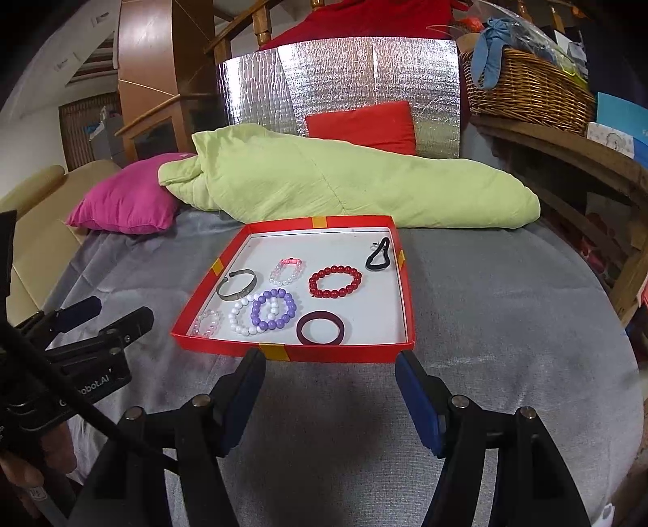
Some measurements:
camera distance: point (243,285) less than point (283,181)?
Answer:
Yep.
camera distance: point (158,169) less than point (342,360)?
Answer:
Nope.
camera distance: point (195,302) less than point (354,337)?
Answer:
Nope.
